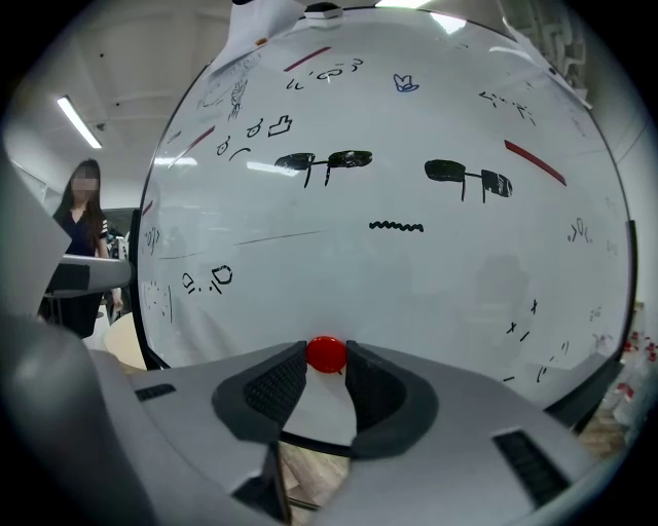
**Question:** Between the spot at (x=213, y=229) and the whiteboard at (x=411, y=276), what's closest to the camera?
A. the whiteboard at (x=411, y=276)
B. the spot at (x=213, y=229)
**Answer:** A

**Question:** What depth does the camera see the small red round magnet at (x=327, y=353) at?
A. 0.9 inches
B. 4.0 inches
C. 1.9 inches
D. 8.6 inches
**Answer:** B

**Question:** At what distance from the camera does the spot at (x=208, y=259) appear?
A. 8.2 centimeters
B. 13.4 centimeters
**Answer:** B

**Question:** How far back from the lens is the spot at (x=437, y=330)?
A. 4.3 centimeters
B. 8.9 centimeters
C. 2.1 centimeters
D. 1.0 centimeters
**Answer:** B

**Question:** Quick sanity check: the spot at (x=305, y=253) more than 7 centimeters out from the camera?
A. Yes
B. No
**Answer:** A

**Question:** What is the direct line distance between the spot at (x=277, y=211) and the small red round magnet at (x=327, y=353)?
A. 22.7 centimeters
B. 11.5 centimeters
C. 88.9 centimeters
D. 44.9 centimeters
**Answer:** B

